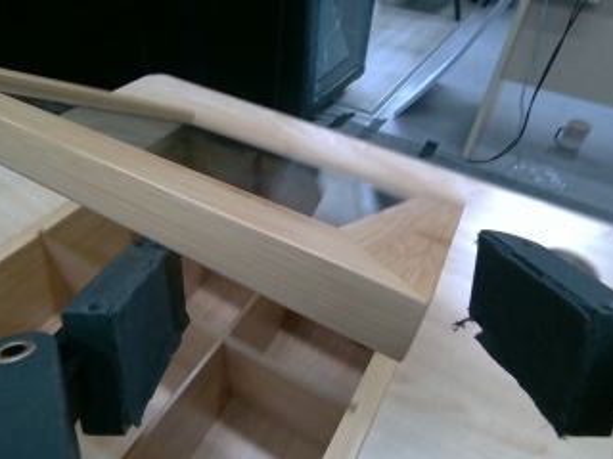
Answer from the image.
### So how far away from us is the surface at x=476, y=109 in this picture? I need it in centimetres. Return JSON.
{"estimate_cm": 196.7}

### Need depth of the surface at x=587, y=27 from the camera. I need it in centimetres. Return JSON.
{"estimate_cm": 124.2}

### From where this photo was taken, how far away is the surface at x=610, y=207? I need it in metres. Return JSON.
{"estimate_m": 1.503}

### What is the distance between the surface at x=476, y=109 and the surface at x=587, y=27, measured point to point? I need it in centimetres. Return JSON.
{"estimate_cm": 72.7}

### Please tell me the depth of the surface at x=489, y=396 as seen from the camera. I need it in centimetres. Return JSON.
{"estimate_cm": 26.8}

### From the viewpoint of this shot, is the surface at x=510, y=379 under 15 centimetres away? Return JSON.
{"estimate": false}

